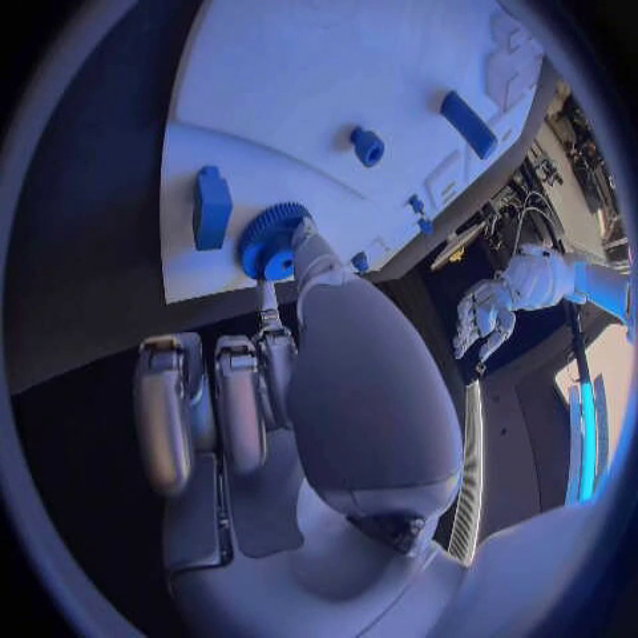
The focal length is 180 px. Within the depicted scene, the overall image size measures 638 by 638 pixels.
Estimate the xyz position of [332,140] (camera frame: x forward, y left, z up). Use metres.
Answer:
(0.077, -0.010, 0.075)

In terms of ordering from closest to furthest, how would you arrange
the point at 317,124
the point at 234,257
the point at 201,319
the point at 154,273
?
1. the point at 317,124
2. the point at 154,273
3. the point at 234,257
4. the point at 201,319

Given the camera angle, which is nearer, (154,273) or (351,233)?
(154,273)

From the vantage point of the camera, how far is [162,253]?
79 millimetres

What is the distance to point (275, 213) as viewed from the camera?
4.02 inches

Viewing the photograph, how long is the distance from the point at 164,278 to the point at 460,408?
2.526 m

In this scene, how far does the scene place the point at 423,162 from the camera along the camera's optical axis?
128mm

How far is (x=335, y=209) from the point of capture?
0.137 m

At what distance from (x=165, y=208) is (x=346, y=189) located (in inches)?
4.63

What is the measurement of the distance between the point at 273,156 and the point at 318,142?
0.078 ft

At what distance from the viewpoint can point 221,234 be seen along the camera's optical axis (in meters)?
0.066

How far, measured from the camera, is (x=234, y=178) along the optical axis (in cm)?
7.3

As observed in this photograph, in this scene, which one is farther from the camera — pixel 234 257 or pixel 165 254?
pixel 234 257

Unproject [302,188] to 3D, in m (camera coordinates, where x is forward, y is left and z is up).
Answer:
(0.102, 0.007, 0.065)

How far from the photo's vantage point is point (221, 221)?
0.201 feet

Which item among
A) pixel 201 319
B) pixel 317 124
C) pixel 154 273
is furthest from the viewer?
pixel 201 319

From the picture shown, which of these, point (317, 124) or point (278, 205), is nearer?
point (317, 124)

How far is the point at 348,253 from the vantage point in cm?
22.4

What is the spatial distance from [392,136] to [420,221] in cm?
20.8

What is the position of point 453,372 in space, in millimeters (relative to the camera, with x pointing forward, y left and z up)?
(1818, -1775, -563)

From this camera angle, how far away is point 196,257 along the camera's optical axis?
0.323 feet

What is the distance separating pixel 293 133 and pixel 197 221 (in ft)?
0.173

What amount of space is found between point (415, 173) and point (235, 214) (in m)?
0.166
